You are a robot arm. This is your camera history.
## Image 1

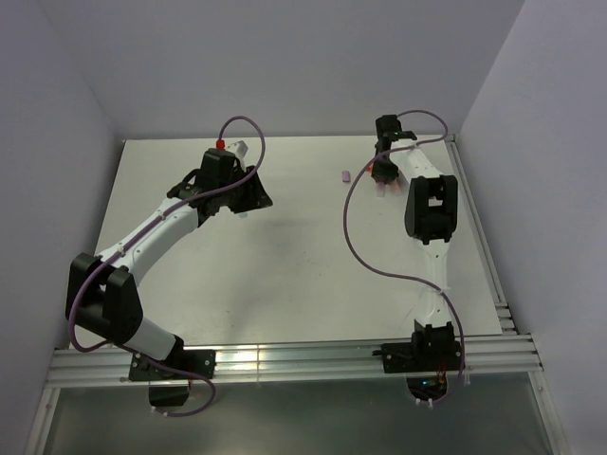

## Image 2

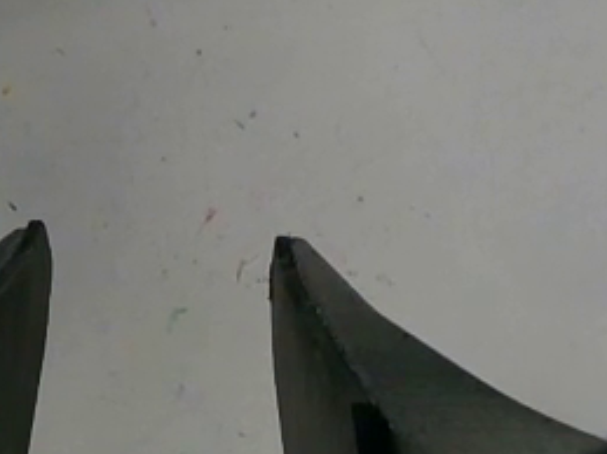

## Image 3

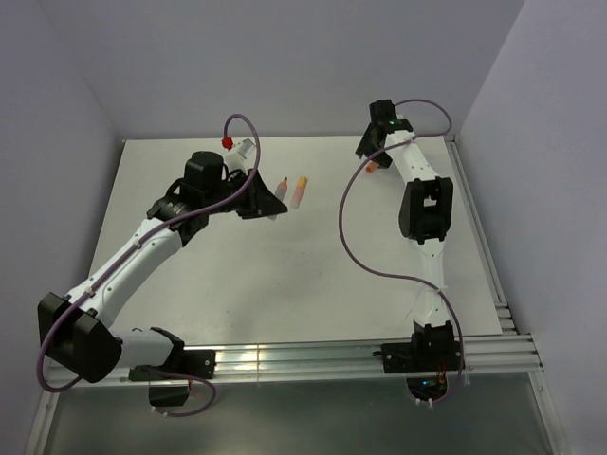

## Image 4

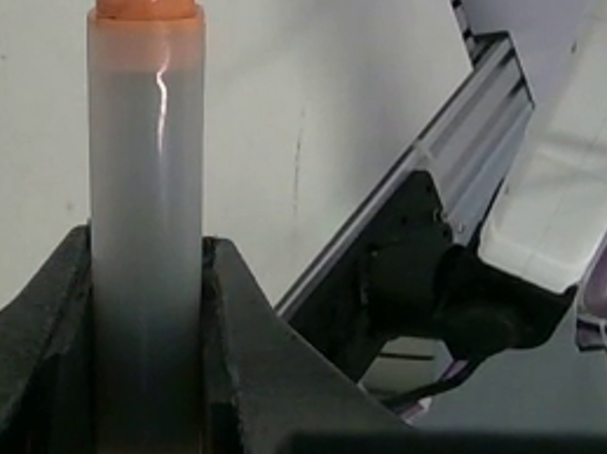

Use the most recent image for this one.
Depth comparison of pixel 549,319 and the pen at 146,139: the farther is pixel 549,319.
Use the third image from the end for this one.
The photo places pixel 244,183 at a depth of 352 millimeters.
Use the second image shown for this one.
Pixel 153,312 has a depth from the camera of 340 millimeters.
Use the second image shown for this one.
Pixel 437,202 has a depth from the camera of 416 millimeters.
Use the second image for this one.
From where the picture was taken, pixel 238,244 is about 356 millimeters away.
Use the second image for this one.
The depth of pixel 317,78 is 362 millimeters.
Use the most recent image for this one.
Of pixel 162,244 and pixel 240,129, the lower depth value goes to pixel 162,244.
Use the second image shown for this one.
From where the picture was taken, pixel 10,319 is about 116 millimeters away.
